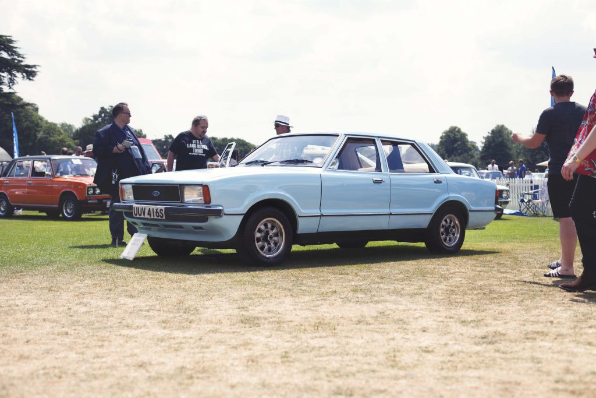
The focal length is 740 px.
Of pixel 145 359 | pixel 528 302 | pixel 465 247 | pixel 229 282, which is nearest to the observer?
pixel 145 359

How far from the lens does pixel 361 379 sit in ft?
11.8

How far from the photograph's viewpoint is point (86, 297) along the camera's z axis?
20.0 feet

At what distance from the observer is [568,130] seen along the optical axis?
7.29 m

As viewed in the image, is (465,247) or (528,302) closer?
(528,302)

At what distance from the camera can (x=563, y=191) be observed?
7230 mm

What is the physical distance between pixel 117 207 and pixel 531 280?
4798 millimetres

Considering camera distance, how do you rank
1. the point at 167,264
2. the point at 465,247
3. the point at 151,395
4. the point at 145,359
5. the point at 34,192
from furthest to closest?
1. the point at 34,192
2. the point at 465,247
3. the point at 167,264
4. the point at 145,359
5. the point at 151,395

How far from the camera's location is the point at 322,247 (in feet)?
36.0

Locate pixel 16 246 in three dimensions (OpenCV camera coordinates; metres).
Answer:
(-4.11, 0.70, 10.75)

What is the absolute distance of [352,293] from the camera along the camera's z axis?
6.30 meters

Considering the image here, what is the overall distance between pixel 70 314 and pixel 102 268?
2.64m

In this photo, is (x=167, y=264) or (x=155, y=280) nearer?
(x=155, y=280)

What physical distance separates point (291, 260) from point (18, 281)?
10.5 feet

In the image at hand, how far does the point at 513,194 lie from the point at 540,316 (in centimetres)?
2211

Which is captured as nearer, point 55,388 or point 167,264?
point 55,388

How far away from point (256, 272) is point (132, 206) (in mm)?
1870

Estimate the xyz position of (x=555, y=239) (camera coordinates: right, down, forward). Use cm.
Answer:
(456, 71, 1303)

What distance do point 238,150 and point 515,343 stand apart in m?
9.03

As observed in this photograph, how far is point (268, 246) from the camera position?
8.10 meters

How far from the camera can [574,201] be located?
6.35 metres

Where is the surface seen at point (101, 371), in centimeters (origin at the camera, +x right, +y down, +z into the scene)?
(-101, 89, 379)

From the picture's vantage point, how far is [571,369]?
378 cm
